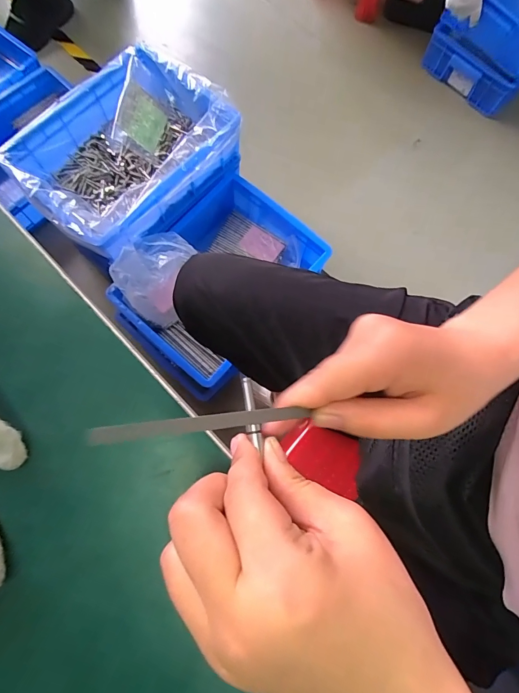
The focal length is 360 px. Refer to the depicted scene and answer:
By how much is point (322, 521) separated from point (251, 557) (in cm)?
3.9

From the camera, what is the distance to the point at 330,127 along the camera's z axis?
1.413 metres

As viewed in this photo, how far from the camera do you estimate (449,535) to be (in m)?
0.279

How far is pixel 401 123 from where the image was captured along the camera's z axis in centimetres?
137.1

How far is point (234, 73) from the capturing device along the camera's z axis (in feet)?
4.061

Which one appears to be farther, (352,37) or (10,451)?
(352,37)

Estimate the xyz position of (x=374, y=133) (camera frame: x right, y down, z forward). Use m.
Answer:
(0.452, -0.835, 1.432)

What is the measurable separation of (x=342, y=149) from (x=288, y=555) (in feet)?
5.495

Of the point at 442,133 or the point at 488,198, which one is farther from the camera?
the point at 488,198

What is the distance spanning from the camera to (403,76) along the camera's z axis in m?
1.221

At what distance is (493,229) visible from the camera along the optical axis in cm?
161.1

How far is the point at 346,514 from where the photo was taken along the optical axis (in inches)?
5.82

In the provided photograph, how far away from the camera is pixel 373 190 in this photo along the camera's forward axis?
162.9 cm

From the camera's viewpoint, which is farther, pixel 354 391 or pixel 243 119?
pixel 243 119

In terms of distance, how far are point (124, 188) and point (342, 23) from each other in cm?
95.7

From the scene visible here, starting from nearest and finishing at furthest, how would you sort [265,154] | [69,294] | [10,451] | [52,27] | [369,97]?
1. [10,451]
2. [69,294]
3. [52,27]
4. [369,97]
5. [265,154]

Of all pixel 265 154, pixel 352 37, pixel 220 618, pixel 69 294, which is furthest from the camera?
pixel 265 154

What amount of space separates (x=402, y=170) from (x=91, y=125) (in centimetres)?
125.3

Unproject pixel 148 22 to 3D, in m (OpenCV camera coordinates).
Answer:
(-0.340, -0.985, 1.108)

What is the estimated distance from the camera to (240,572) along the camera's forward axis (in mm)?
120

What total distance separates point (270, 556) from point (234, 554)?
14 millimetres

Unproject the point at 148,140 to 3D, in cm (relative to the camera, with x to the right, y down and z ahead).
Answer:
(-23.4, -43.0, 75.8)

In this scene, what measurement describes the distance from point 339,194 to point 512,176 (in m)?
0.668
